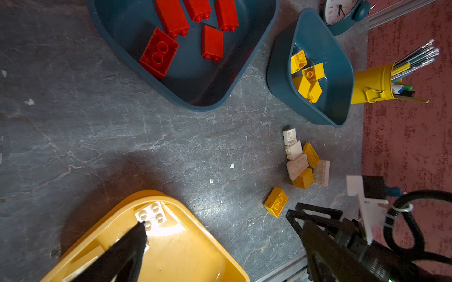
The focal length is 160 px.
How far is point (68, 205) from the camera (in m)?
0.180
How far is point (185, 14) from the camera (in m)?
0.237
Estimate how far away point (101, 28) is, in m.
0.137
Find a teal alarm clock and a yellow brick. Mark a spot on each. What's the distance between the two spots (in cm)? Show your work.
Teal alarm clock: at (344, 12), depth ~ 38.4 cm
Yellow brick: at (276, 200), depth ~ 33.1 cm
Gap across the image ~ 44.7 cm
Depth gap = 38.4 - 33.1 = 5.3 cm
Total distance = sqrt(gap across the image**2 + depth gap**2) = sqrt(44.7**2 + 5.3**2) = 45.0 cm
